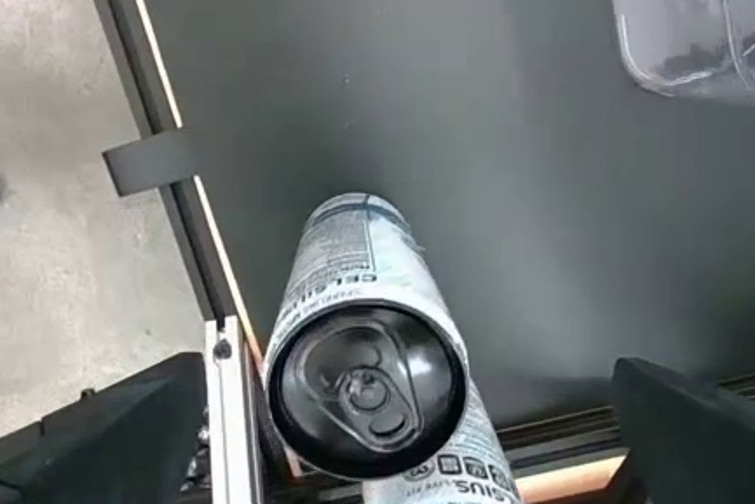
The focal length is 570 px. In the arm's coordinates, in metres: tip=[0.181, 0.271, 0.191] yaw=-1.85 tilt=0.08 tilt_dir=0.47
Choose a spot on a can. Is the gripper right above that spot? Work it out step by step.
Can: pixel (365, 367)
Where the gripper would land: (404, 284)
Gap right in the picture: about -0.011 m
Gap up in the picture: about -0.023 m
Picture right, in the arm's axes = (cos(yaw), sin(yaw)) = (cos(-1.85), sin(-1.85)) = (-0.276, -0.961)
Picture up, in the arm's axes = (-sin(yaw), cos(yaw)) = (0.961, -0.276)
Move = gap right * picture right + gap up * picture up = -0.011 * (-0.276, -0.961) + (-0.023) * (0.961, -0.276) = (-0.019, 0.017) m
Goal = tip + move = (0.181, 0.271) + (-0.019, 0.017) = (0.162, 0.288) m
Distance to move = sqrt((-0.019)^2 + 0.017^2) = 0.025 m
Lined up (within 0.02 m)? 0.025 >= 0.02, so no
